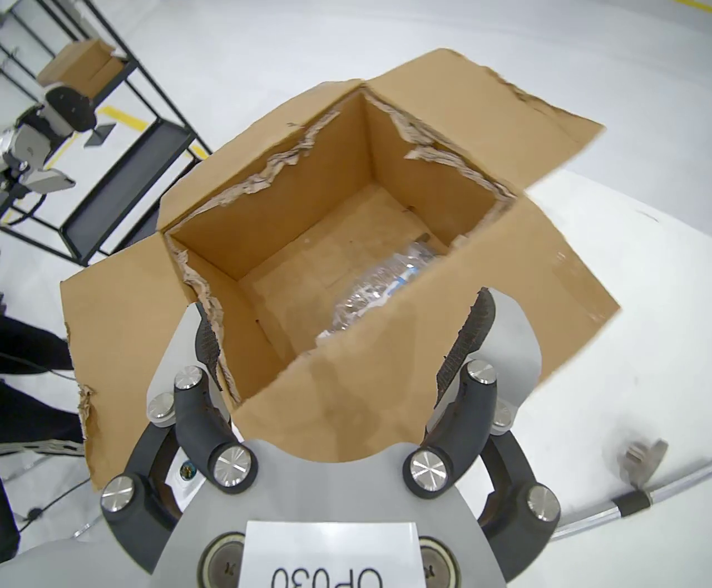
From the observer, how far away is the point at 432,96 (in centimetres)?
28.4

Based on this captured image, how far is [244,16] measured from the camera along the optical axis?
2194mm

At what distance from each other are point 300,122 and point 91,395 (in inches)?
13.90

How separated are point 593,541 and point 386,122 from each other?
50.9 cm

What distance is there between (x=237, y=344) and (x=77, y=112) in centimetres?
33.9

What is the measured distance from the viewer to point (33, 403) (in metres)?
0.715

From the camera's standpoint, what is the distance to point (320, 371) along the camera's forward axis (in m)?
0.214

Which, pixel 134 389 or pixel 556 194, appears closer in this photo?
pixel 134 389

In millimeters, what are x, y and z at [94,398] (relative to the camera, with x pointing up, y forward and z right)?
(-98, 233, -211)

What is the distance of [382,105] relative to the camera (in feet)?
0.986

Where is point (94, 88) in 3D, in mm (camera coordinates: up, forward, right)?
(693, 864, -817)

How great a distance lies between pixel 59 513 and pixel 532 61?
3.038 metres

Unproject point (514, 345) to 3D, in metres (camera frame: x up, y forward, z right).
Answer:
(-0.017, 0.077, 0.055)

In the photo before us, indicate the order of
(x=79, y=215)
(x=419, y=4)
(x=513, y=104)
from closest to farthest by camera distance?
(x=513, y=104) → (x=79, y=215) → (x=419, y=4)

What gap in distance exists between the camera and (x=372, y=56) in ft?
5.066

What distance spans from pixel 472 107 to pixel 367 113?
12.6 cm

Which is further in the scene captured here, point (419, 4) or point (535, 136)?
point (419, 4)

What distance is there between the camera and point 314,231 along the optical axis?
0.453 meters

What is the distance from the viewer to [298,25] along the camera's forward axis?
1903 mm

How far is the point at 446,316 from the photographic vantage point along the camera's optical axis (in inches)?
8.00

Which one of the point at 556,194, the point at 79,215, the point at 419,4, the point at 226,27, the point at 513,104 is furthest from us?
the point at 226,27

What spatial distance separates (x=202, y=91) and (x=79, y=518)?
253.3 cm

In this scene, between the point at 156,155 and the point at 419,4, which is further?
the point at 419,4
